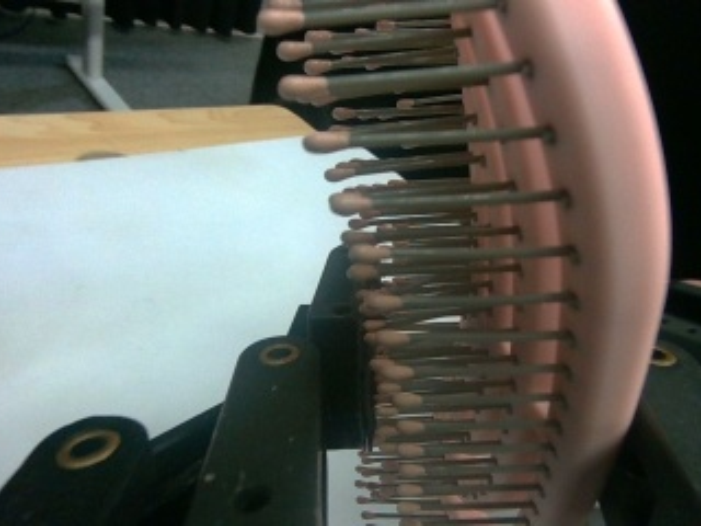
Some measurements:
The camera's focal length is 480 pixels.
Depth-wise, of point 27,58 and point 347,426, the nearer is point 347,426.
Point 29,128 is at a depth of 0.403 metres.
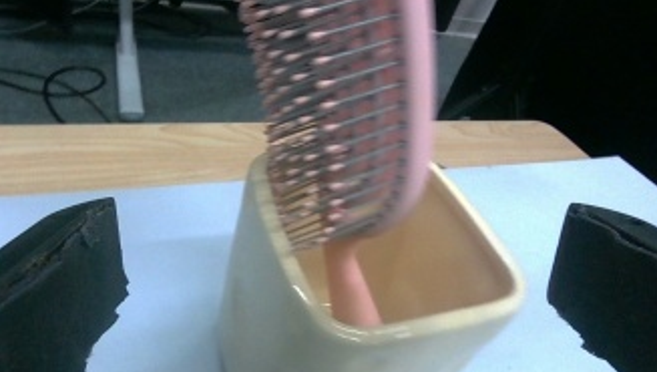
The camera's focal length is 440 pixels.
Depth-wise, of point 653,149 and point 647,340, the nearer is point 647,340.
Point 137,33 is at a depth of 1.652 metres.
